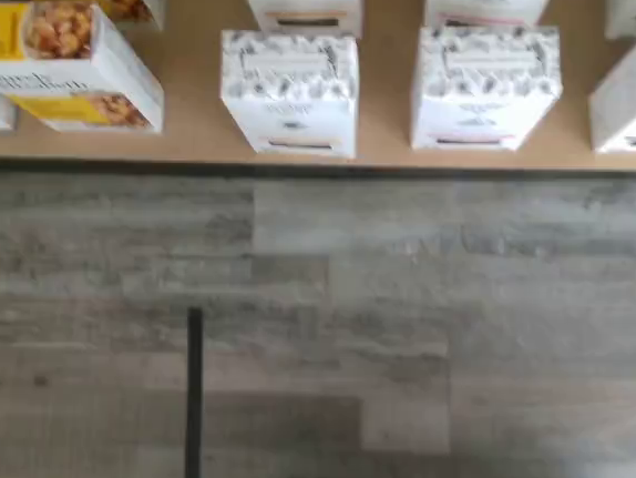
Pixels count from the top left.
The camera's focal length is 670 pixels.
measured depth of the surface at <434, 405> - 0.802 m
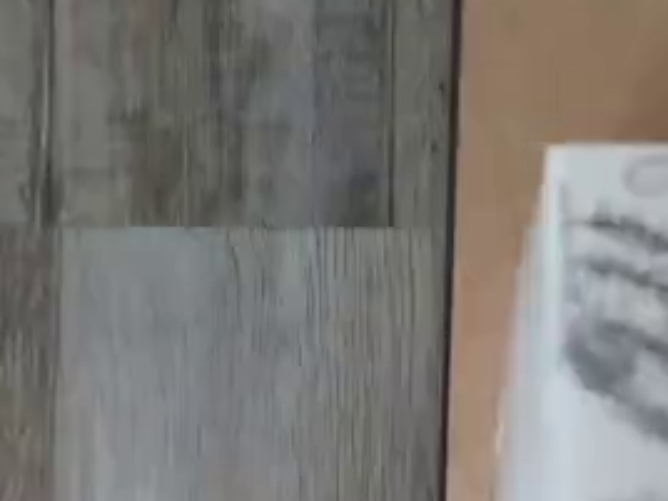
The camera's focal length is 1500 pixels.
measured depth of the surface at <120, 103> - 0.387 m
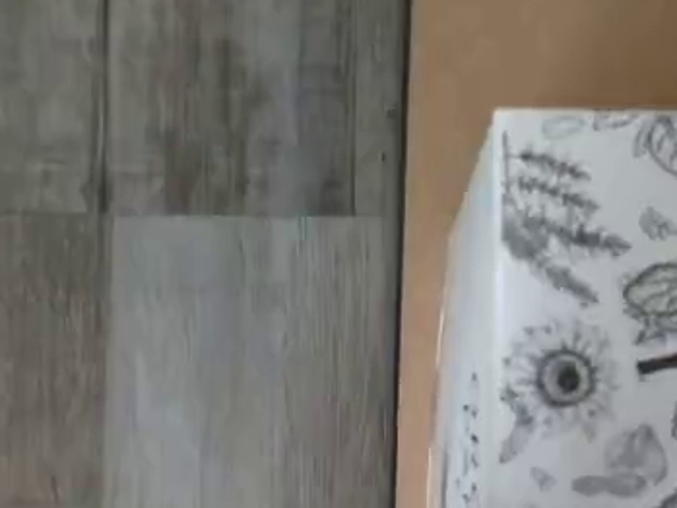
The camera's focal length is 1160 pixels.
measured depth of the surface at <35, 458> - 0.405 m
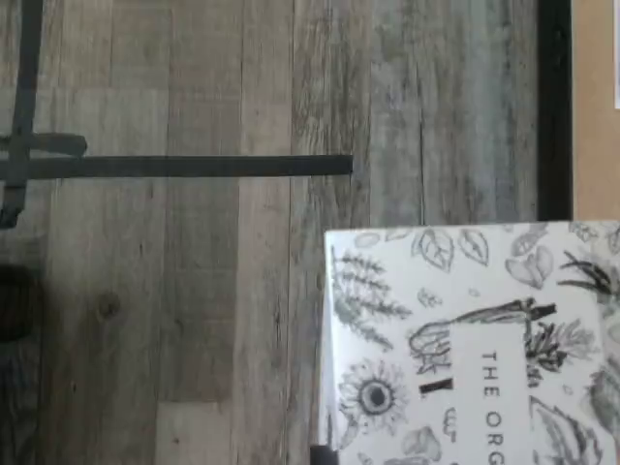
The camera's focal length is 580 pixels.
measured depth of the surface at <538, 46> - 0.547 m
